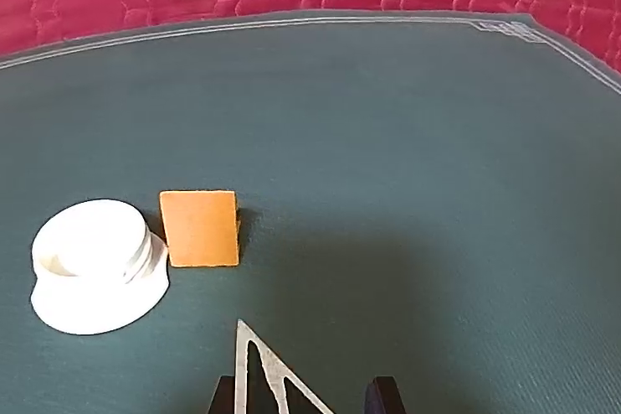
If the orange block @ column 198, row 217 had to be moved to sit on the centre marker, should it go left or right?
right
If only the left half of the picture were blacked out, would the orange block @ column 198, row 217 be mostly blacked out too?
yes
